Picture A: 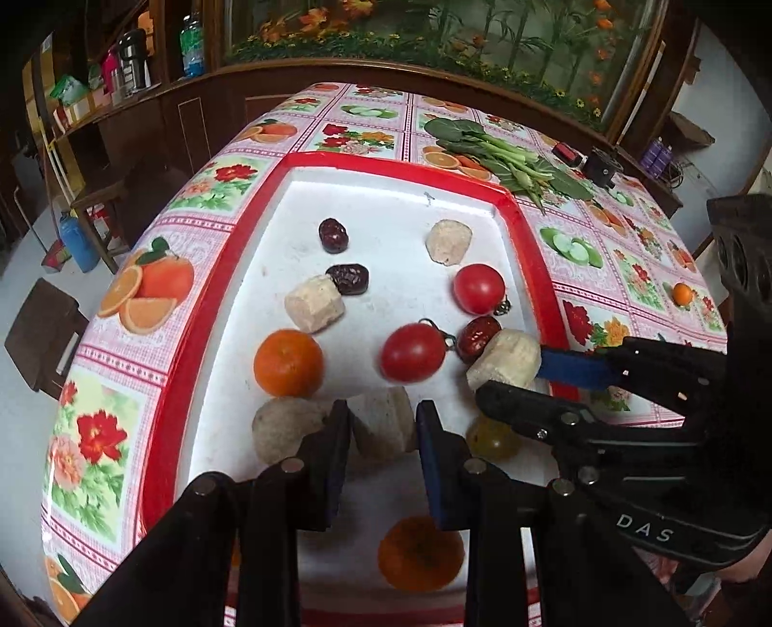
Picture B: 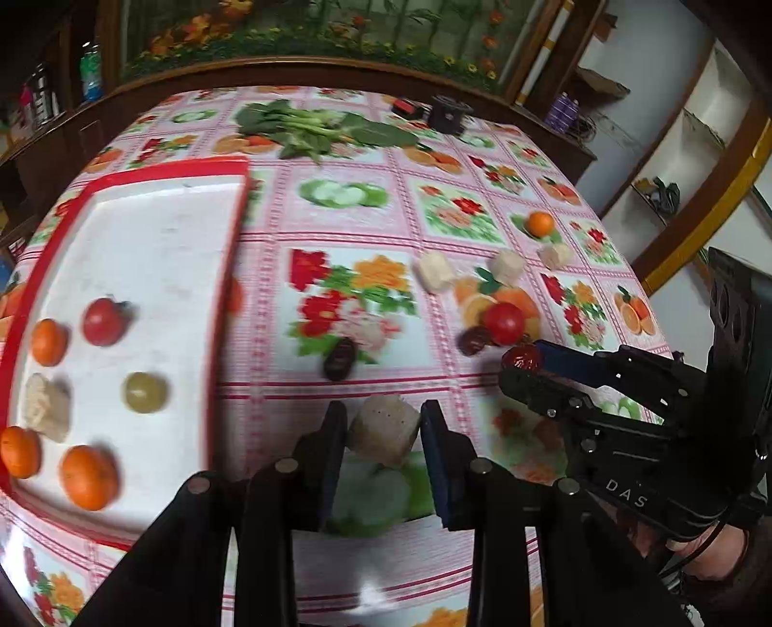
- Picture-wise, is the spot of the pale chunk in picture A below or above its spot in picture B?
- Above
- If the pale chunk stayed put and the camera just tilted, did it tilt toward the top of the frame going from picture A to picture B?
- Yes
